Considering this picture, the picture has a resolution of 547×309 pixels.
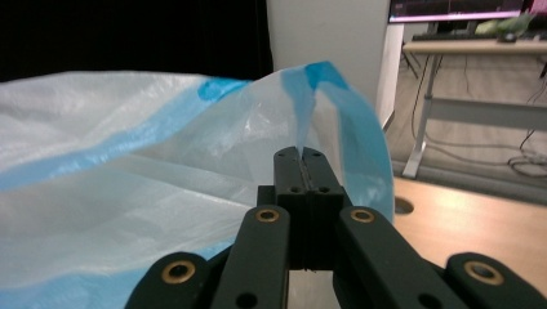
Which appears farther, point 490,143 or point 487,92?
point 487,92

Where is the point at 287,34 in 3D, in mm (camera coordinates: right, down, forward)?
(93, -782, 1822)

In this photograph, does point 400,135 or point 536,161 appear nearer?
point 536,161

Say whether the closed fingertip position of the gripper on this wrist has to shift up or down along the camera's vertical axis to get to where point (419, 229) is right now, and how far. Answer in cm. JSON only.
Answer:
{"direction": "down", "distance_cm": 10.4}

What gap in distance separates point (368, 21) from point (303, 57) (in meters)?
0.441

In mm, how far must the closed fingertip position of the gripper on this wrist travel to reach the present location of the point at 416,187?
459

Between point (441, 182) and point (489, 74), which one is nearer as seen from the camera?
point (441, 182)

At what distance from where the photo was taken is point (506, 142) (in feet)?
6.243

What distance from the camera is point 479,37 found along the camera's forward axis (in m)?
1.339

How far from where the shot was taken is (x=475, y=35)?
53.32 inches

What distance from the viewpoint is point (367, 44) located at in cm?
163.3

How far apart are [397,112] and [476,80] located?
60.35 inches

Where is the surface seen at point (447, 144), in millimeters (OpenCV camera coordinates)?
(1208, -64, 1935)

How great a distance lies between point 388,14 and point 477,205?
1445 millimetres

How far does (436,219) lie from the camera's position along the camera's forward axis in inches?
16.55

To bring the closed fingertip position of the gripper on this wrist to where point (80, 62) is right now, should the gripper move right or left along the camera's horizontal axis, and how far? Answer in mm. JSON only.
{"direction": "left", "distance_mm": 759}

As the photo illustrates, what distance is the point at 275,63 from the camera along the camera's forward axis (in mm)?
1953

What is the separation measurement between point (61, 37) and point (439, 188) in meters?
1.278

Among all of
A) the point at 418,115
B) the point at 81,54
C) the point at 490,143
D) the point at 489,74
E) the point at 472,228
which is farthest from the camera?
the point at 489,74

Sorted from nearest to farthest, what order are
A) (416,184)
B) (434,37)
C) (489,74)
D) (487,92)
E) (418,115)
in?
(416,184) < (434,37) < (418,115) < (487,92) < (489,74)

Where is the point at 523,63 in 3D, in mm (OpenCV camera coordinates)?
(3395, -1228, 3783)

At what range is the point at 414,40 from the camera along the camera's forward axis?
1.429m

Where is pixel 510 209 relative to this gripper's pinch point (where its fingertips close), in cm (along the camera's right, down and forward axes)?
(35.9, 7.9, 31.9)

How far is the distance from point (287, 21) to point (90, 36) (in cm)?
112.9

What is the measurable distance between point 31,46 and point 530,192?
2.265 meters

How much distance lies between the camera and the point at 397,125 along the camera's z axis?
2268mm

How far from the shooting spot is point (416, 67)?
3.953m
